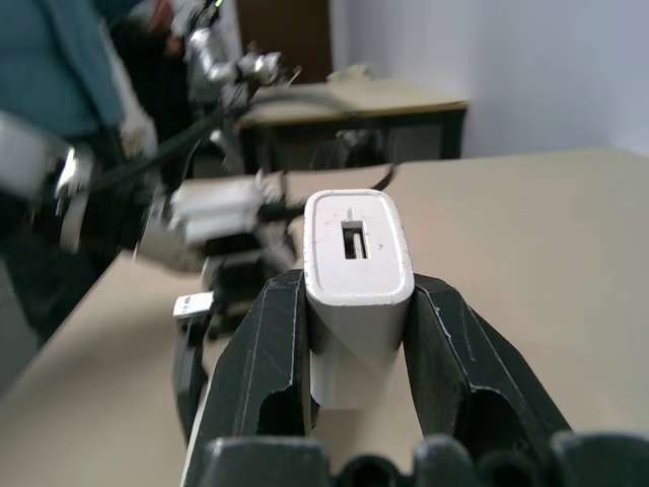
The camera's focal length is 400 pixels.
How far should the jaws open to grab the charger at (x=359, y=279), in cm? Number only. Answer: 2.1
